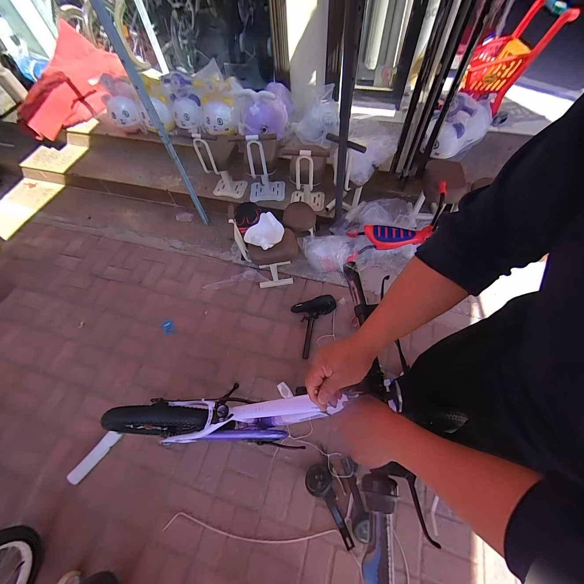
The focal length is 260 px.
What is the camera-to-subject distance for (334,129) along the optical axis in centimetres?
160.2

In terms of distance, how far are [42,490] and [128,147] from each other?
2031 mm

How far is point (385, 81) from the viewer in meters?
1.856

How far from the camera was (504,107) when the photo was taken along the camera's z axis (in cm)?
158.3

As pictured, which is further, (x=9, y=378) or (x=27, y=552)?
(x=9, y=378)

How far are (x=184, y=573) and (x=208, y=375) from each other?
704 millimetres

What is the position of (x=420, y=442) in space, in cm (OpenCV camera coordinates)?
(16.9, 19.8, 34.4)

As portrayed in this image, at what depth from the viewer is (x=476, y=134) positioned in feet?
4.739

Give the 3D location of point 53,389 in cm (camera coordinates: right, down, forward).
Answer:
(-118.0, 48.6, 129.7)

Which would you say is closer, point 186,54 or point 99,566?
point 99,566

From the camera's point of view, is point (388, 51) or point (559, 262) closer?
point (559, 262)

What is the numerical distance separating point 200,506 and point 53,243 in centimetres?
185.2

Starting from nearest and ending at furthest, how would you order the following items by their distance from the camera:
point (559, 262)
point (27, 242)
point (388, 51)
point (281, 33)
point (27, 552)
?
point (559, 262)
point (27, 552)
point (281, 33)
point (27, 242)
point (388, 51)

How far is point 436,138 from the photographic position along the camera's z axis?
1.316 m

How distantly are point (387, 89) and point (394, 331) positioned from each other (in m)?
1.907

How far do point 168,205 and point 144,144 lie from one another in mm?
426

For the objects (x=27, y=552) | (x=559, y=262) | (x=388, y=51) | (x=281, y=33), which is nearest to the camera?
(x=559, y=262)

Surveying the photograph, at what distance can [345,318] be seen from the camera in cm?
139.5

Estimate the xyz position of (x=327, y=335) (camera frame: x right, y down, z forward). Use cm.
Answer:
(18.4, 22.8, 137.4)

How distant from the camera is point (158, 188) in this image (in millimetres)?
1843

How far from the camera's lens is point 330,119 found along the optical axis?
1609mm

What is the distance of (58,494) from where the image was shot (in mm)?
1053

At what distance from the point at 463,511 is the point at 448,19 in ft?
5.535
